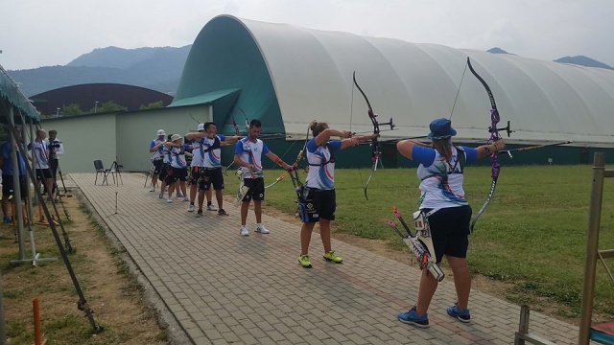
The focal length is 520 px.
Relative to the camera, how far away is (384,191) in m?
16.6

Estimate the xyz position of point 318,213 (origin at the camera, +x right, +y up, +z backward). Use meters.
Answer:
(0.16, -0.53, -6.70)

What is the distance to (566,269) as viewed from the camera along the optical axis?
661cm

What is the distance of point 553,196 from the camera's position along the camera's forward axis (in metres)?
15.3

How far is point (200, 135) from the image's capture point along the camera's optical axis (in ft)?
35.5

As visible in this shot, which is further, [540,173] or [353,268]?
[540,173]

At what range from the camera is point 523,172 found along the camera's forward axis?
26.0 m

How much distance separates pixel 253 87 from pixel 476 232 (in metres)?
20.7

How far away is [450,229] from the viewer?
455 cm

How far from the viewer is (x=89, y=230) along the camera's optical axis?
9719mm

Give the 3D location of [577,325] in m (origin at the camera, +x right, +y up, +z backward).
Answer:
(2.49, -1.41, -4.74)

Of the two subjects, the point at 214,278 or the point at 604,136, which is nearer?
the point at 214,278

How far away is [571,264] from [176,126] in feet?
79.2

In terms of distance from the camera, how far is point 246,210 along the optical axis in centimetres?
887

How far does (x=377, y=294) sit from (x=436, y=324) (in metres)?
0.97

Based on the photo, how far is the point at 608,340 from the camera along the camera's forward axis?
9.93 feet

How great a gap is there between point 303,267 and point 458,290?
8.21 feet

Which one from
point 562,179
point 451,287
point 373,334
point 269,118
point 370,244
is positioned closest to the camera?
point 373,334

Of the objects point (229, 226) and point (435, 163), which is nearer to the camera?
point (435, 163)

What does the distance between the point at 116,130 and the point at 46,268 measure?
23.5 meters

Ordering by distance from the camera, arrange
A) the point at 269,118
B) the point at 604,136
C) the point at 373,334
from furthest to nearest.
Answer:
1. the point at 604,136
2. the point at 269,118
3. the point at 373,334

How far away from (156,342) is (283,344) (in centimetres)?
109

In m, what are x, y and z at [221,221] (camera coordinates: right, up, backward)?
(-1.73, -0.99, -10.37)
